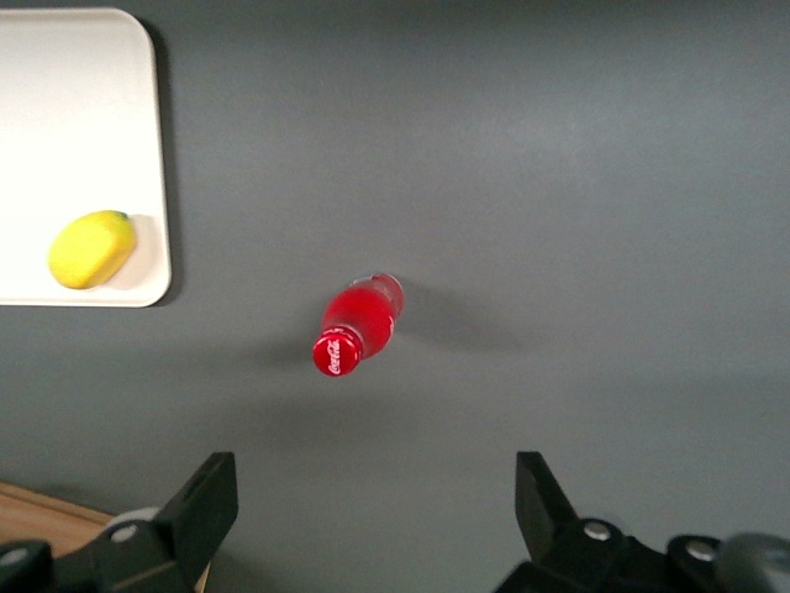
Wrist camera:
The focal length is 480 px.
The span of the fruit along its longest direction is 82 mm.
